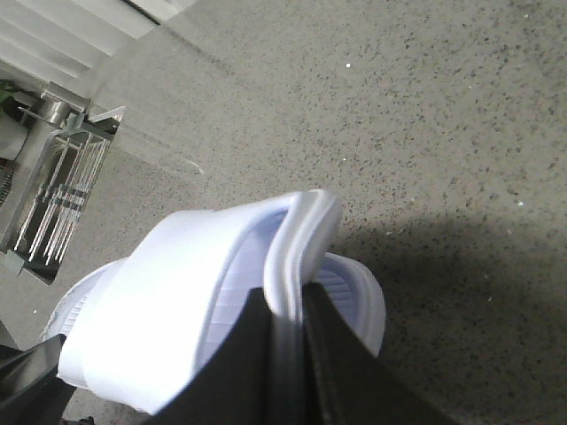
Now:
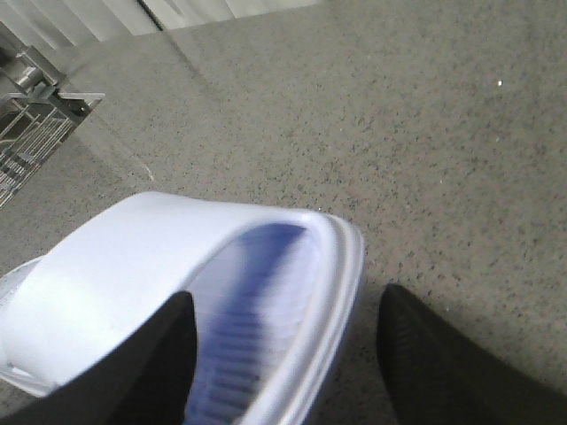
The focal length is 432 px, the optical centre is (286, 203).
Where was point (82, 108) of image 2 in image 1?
[113, 125]
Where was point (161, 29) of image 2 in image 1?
[158, 23]
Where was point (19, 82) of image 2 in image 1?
[51, 120]
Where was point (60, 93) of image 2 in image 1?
[90, 118]
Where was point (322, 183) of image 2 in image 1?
[342, 130]
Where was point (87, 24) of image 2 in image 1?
[93, 43]
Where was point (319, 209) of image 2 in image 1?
[344, 160]
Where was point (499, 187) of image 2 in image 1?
[539, 72]
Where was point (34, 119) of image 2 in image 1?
[78, 148]
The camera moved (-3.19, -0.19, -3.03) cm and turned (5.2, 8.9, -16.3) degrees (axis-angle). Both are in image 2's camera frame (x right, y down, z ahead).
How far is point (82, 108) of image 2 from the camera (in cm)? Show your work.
Same point in image 1: (113, 125)
Lens distortion: small
Without the rotation = (113, 125) rotated by (-5.2, -8.9, 16.3) degrees = (60, 103)
Parallax in x = 60 − 82 = -22 px
Pixels from centre = 60 − 286 = -226 px
Depth = (focal length × move right − pixels from centre × move ahead) / parallax = (432 × (-3.19) − (-226) × (-3.03)) / (-22) = (-1378.08 − 684.78) / (-22) = -2062.86 / (-22) = 93.8 cm
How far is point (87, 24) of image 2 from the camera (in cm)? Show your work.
Same point in image 1: (93, 43)
Lens distortion: small
Without the rotation = (93, 43) rotated by (-5.2, -8.9, 16.3) degrees = (67, 17)
Parallax in x = 67 − 87 = -20 px
Pixels from centre = 67 − 286 = -219 px
Depth = (focal length × move right − pixels from centre × move ahead) / parallax = (432 × (-3.19) − (-219) × (-3.03)) / (-20) = (-1378.08 − 663.57) / (-20) = -2041.65 / (-20) = 102.1 cm
